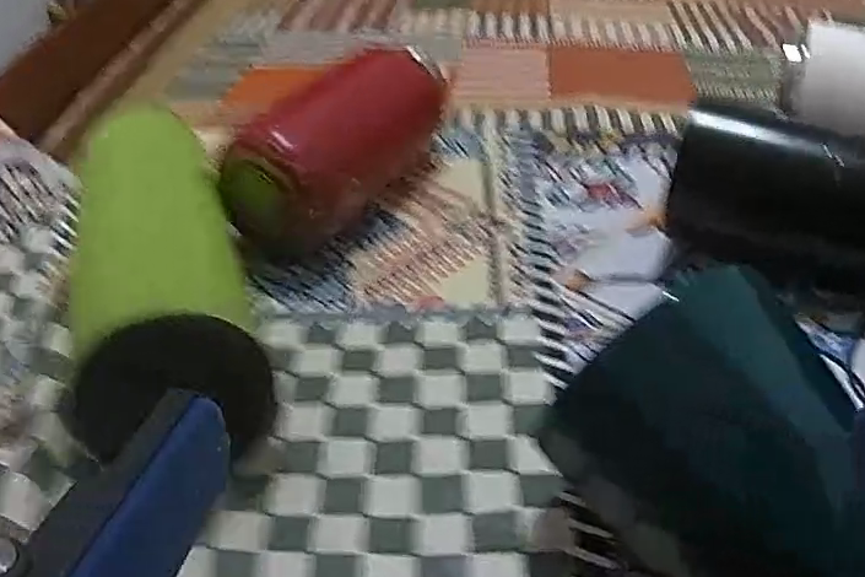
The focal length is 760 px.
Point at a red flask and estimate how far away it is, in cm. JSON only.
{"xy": [304, 170], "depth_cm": 28.0}
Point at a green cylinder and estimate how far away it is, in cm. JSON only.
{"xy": [161, 308], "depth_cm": 18.0}
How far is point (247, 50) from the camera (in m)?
0.966
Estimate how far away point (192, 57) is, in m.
0.951
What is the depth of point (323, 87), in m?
0.320
